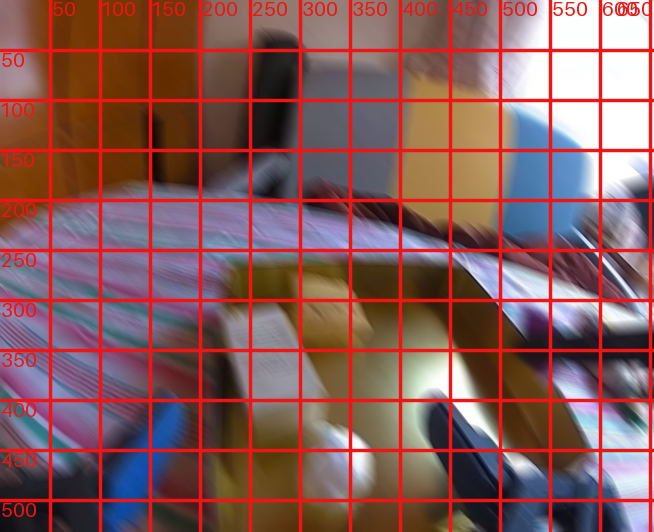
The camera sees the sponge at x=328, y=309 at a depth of 29.3cm.
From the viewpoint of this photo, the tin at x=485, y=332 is 30.8cm away.
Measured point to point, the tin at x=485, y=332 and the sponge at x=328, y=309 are 17.4cm apart.
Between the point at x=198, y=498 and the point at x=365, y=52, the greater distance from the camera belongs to the point at x=365, y=52.
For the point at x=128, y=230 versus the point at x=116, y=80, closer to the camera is the point at x=128, y=230.
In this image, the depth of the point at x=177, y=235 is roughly 44.6cm.
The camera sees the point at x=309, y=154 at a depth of 100.7cm.
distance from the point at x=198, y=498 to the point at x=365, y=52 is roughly 134.7cm
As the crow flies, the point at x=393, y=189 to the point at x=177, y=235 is 73.1cm.
